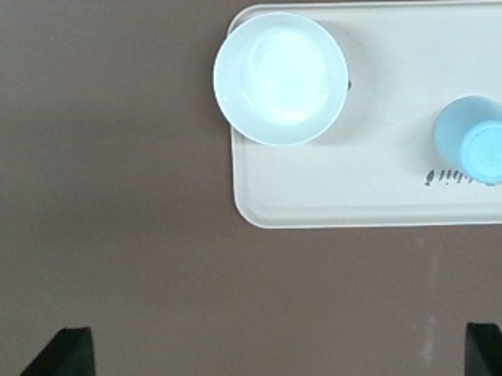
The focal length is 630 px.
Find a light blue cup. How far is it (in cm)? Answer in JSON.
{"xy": [480, 141], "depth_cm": 52.4}
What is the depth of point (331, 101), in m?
0.580
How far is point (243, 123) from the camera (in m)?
0.576
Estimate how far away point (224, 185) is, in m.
0.625
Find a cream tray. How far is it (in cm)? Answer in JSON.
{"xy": [381, 198], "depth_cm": 62.5}
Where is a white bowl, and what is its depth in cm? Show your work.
Position in the image: (279, 80)
Edge pixels: (214, 79), (348, 79)
Size in the image = 348 − 214 = 134 px
Physical size ≈ 12.1 cm
Depth = focal length × physical size ÷ size in the image = 630 × 12.1 ÷ 134 = 56.9 cm
